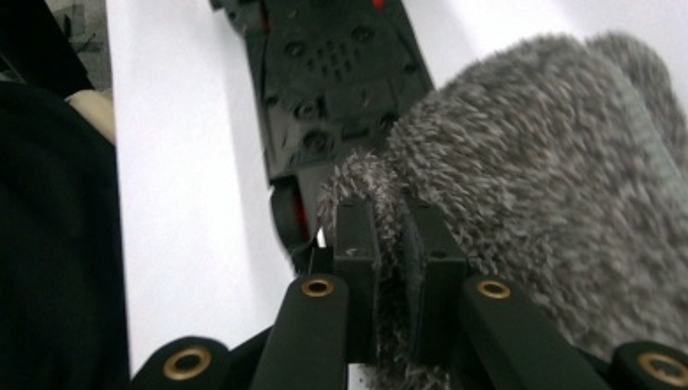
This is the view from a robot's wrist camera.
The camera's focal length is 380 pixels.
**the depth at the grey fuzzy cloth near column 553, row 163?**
10.7 centimeters

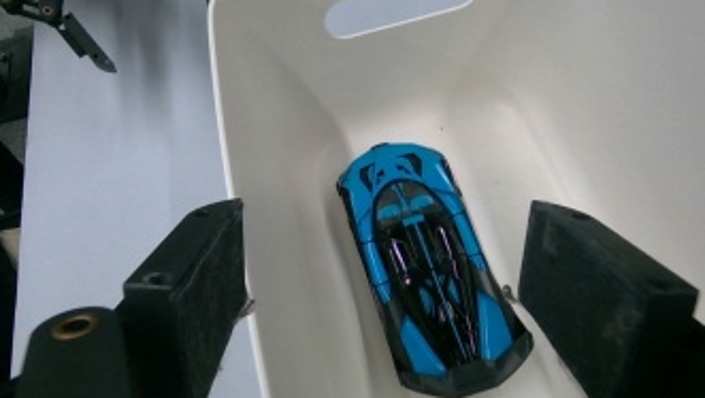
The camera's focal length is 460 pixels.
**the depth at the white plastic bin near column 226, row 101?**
16.9 centimeters

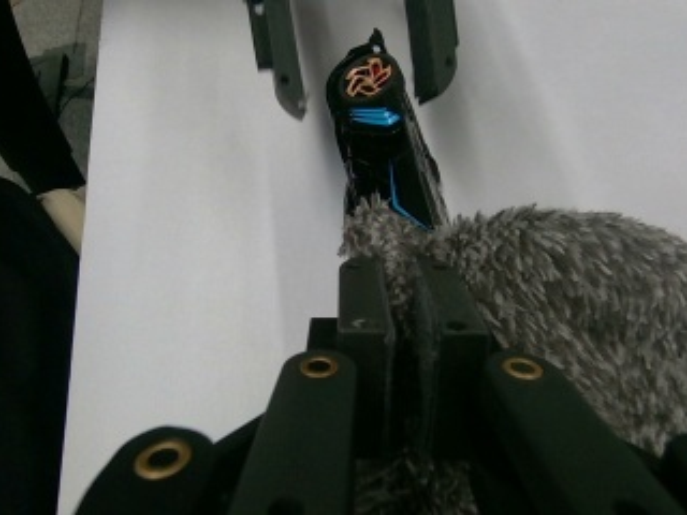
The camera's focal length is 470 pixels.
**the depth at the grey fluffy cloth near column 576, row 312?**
10.3 centimeters

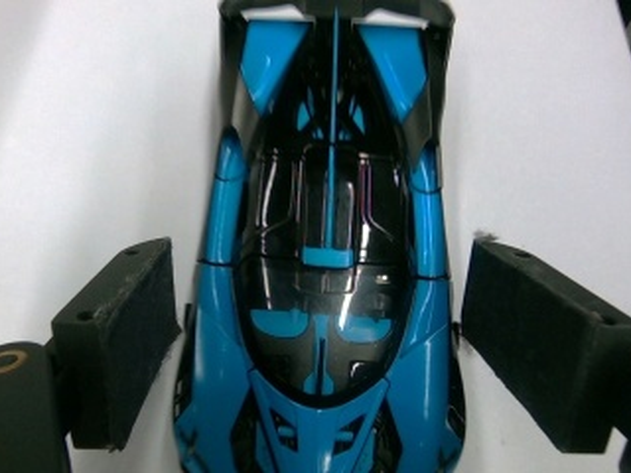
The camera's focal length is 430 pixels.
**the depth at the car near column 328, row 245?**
10.0 centimeters

